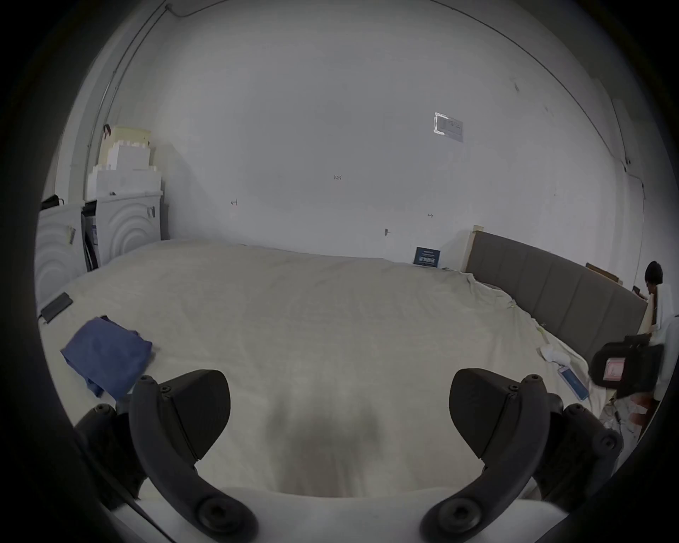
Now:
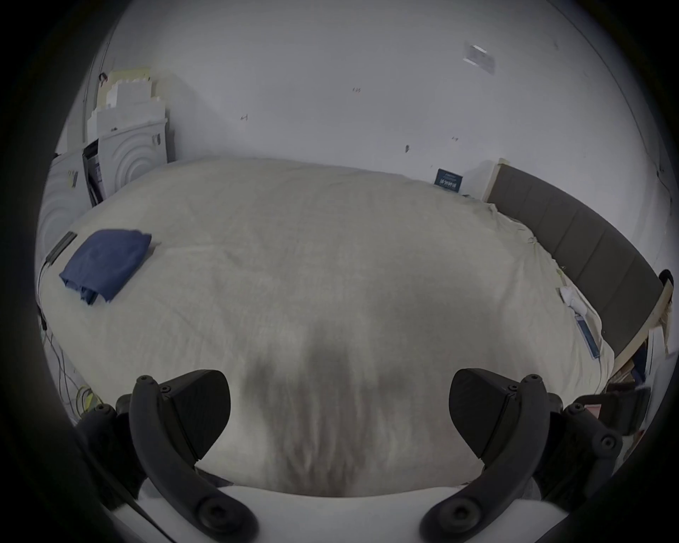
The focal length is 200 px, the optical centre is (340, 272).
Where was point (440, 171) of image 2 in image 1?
[419, 249]
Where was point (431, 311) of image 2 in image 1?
[407, 416]
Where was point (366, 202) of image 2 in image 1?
[348, 304]
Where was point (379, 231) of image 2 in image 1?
[360, 340]
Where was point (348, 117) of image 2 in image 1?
[330, 206]
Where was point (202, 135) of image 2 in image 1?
[195, 214]
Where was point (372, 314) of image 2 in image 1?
[355, 427]
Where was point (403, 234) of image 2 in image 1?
[383, 339]
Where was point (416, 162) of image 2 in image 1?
[394, 244]
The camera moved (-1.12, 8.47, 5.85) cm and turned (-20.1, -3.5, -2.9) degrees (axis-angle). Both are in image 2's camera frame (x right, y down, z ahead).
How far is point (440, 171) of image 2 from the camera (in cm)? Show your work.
Same point in image 1: (419, 249)
Lens distortion: too large to triangulate
Depth by eye ≈ 101.4 cm
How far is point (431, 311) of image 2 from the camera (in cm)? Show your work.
Same point in image 1: (407, 416)
Lens distortion: too large to triangulate
Depth by eye ≈ 26.6 cm
